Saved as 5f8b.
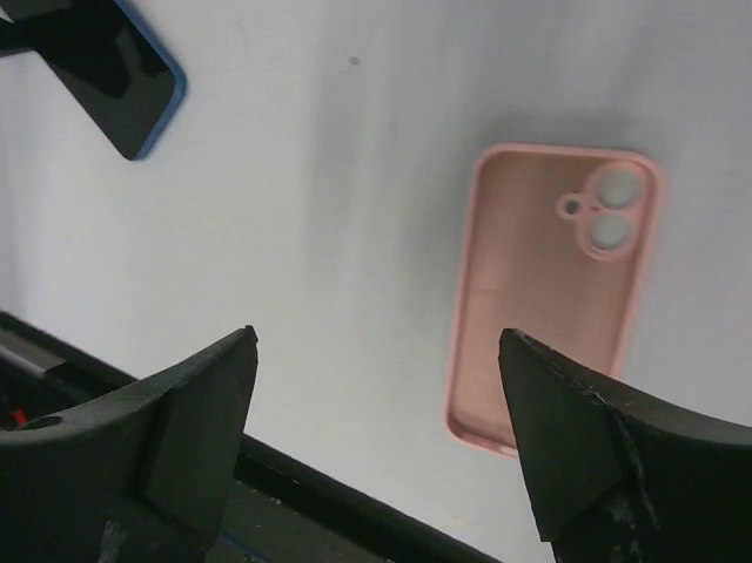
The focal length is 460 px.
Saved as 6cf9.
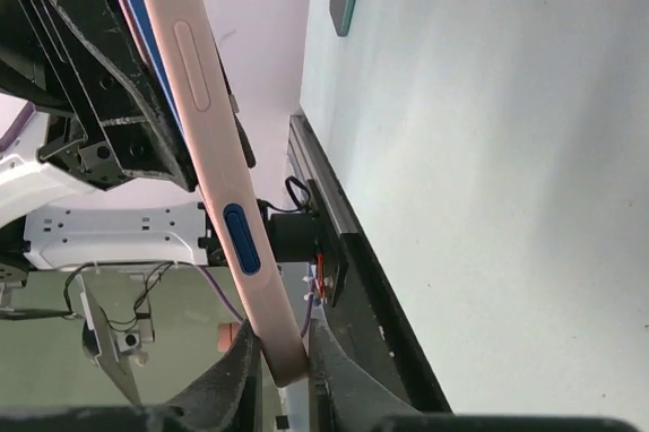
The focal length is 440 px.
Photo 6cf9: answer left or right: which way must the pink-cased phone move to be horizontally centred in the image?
Right.
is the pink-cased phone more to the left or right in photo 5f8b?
Right.
